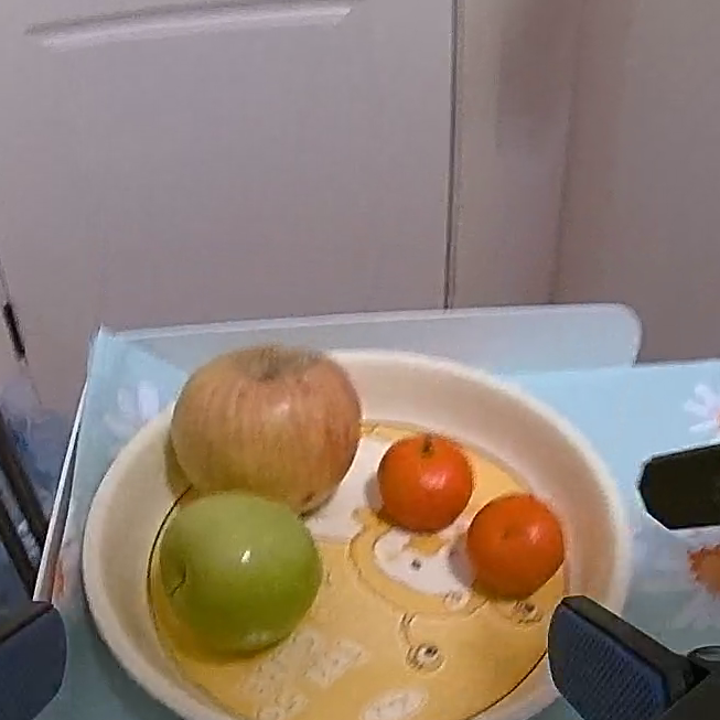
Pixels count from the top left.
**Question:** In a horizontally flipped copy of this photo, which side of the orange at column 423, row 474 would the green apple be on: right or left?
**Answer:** right

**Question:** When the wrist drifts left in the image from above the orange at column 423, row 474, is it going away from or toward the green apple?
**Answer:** toward

